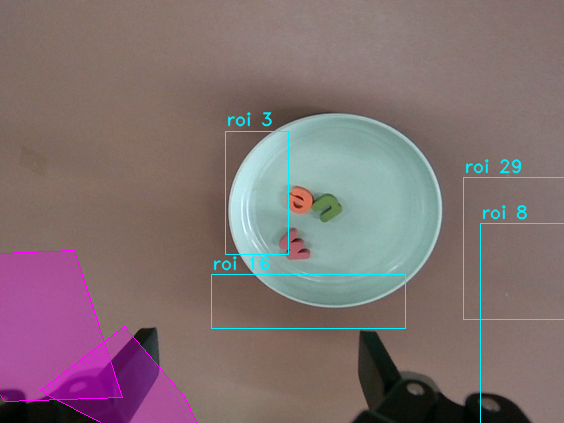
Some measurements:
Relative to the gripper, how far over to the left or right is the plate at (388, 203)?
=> right by 4.5 inches
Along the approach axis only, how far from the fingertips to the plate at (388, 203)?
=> approximately 6.8 inches
